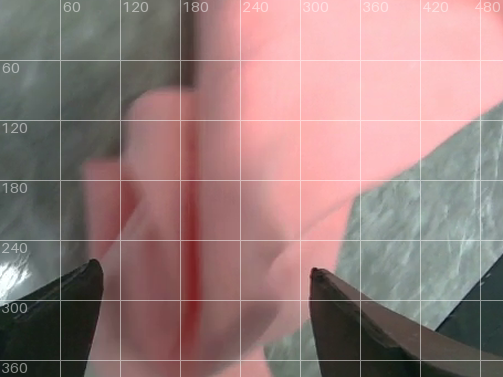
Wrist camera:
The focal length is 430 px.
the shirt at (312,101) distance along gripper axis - 2.6 inches
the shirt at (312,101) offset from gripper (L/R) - 1.6 inches right
